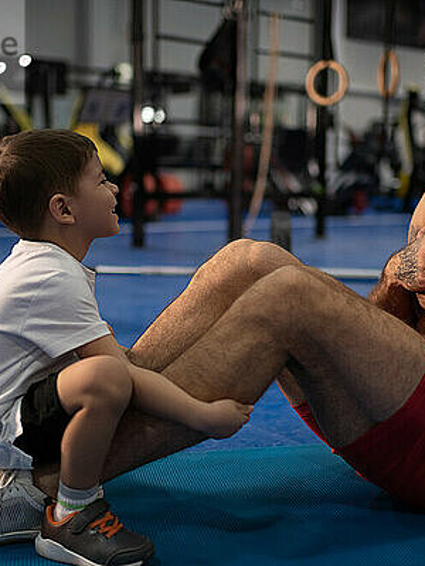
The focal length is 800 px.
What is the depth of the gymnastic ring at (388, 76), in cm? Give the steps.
Edge pixels: (388, 49), (388, 97)
True span ≈ 26.9 cm
Apparent span = 97 - 49 = 48 px
Distance = focal length * true span / apparent span = 800 * 26.9 / 48 = 448.3 cm
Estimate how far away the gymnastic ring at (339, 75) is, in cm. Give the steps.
Edge pixels: (326, 59), (326, 106)
True span ≈ 28.7 cm
Apparent span = 106 - 59 = 47 px
Distance = focal length * true span / apparent span = 800 * 28.7 / 47 = 488.5 cm
